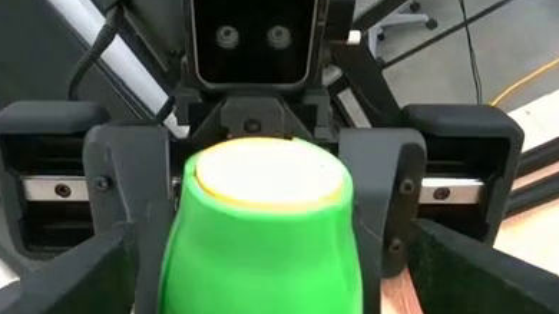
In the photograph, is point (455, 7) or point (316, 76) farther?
point (455, 7)

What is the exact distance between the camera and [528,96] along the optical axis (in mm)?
2191

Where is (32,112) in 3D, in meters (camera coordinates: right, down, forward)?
(-0.085, -0.015, 0.151)

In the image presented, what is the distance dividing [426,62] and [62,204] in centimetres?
296.6

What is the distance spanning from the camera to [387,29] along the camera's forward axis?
3.372 m

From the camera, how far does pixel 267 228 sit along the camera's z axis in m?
0.082

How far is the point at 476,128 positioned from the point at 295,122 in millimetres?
61

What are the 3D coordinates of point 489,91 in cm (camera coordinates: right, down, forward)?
(102.0, -32.2, 238.8)

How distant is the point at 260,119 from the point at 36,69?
3.191 m

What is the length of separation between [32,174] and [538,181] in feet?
1.910

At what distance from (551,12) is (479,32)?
35.8cm

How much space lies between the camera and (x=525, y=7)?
2.792 m

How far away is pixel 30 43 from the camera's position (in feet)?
9.551

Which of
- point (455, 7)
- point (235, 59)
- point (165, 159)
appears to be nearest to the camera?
point (165, 159)

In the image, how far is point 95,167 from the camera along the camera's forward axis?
139mm

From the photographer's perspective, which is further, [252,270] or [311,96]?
[311,96]

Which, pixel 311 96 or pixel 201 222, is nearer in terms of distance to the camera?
pixel 201 222

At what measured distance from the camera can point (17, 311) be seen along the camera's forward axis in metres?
0.061

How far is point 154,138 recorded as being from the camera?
14.0cm

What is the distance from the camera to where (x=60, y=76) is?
292.3 centimetres

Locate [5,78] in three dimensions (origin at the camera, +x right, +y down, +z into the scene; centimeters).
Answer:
(-171.7, -49.3, 274.9)

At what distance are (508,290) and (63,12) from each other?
3.627 metres

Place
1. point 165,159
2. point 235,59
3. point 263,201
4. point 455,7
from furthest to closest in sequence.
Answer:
1. point 455,7
2. point 235,59
3. point 165,159
4. point 263,201
